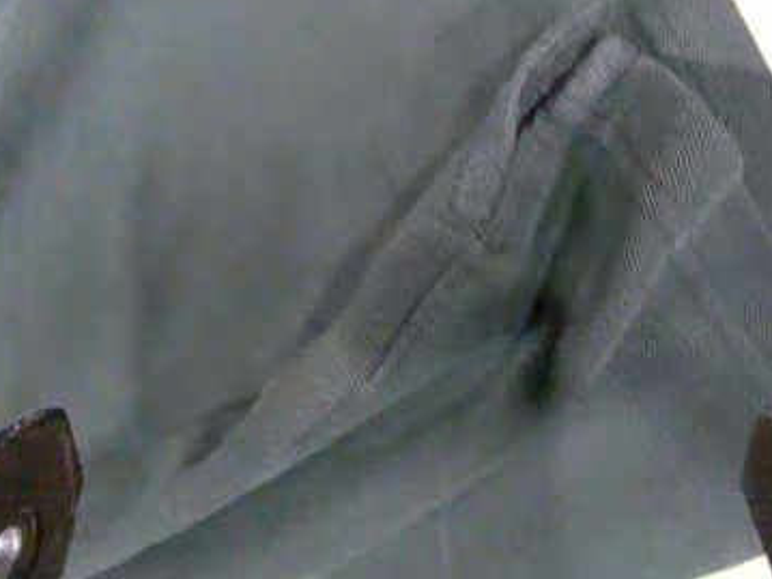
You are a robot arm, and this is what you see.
fingertip offset to the black fabric at 278,160 (centimeters; use signs: + is right and up and forward):
-3.6, 0.9, 8.2
